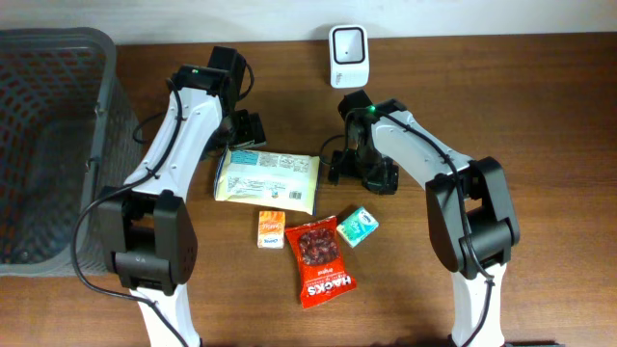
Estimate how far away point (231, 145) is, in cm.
78.6
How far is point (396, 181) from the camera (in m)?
0.876
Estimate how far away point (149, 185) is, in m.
0.499
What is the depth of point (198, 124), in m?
0.570
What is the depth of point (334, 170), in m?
0.878
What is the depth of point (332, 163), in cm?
88.5
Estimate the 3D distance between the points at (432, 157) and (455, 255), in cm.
12.8
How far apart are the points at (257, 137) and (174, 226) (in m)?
0.360
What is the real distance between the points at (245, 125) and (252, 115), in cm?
4.5
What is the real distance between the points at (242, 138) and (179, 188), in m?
0.290
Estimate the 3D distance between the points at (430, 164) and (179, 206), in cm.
31.2
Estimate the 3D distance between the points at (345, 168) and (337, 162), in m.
0.034
